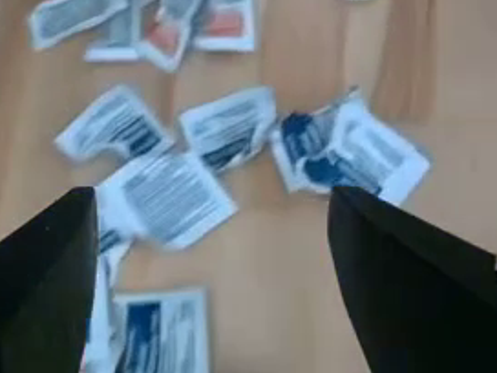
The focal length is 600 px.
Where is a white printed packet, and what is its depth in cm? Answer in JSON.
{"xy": [163, 191], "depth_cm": 29.6}
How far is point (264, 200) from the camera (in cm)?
28.9
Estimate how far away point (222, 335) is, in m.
0.278
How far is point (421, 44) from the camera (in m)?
0.293
